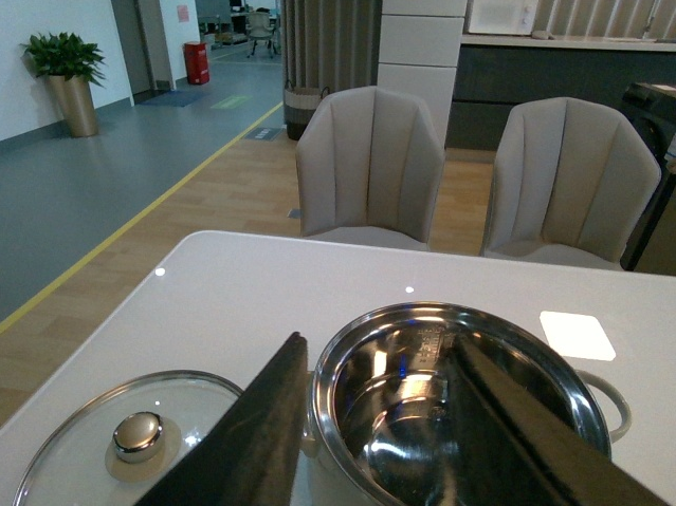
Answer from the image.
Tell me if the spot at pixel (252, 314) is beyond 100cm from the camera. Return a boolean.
false
